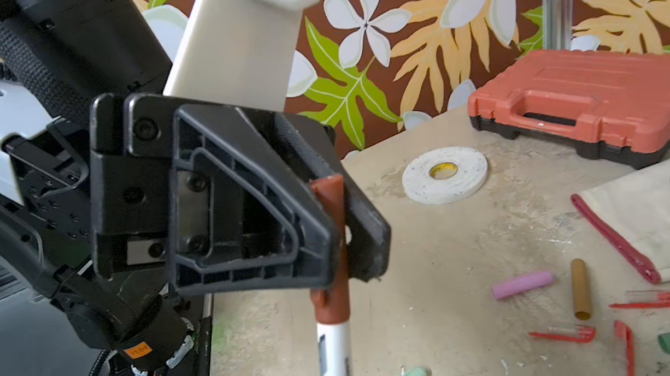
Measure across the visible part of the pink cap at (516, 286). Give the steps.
True span: about 6.0 cm
Endpoints: (492, 294), (553, 275)
Span in pixels = sqrt((553 - 492)^2 + (294 - 275)^2) = 64 px
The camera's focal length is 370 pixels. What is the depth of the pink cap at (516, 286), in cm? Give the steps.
Depth = focal length * true span / span in pixels = 370 * 6.0 / 64 = 34.7 cm
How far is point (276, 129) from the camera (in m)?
0.146
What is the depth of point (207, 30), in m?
0.137
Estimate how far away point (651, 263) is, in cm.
32.6
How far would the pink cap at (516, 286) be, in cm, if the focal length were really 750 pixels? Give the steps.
Depth = focal length * true span / span in pixels = 750 * 6.0 / 64 = 70.3 cm
